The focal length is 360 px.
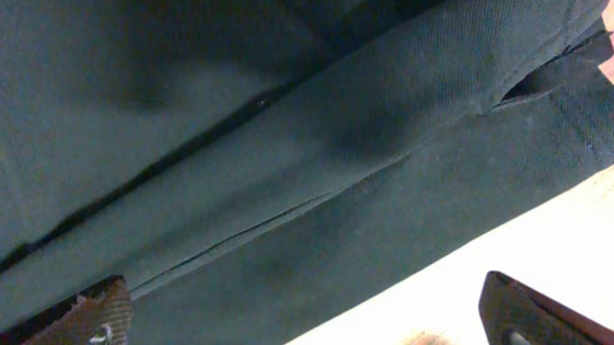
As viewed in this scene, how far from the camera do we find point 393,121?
0.143 metres

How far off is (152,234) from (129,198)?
0.82 inches

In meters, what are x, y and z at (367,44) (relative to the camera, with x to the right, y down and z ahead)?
(0.023, -0.050, 0.138)

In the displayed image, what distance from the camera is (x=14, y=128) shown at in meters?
0.158

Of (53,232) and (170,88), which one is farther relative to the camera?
(53,232)

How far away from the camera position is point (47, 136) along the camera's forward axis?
15.9 cm

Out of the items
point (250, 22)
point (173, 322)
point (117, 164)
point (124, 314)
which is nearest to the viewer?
point (124, 314)

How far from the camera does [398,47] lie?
134 millimetres

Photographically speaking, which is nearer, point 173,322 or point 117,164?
point 117,164

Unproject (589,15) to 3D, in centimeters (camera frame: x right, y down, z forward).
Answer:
(10.5, -5.8, 13.2)

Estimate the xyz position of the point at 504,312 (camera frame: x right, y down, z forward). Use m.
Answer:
(0.046, 0.033, 0.083)

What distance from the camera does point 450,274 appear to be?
0.174 metres

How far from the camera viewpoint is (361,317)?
18.4 centimetres

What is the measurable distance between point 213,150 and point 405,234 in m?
0.097

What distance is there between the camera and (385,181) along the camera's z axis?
0.525 feet

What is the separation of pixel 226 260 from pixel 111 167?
0.070 metres

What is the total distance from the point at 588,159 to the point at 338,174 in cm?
10.7

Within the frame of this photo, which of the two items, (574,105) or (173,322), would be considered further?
(173,322)

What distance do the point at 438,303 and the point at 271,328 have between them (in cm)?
8.7

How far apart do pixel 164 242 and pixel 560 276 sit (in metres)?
0.194

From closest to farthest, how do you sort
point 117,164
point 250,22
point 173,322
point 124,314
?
point 124,314 < point 250,22 < point 117,164 < point 173,322

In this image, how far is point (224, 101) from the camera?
15.1cm

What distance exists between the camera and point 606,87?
0.144 meters
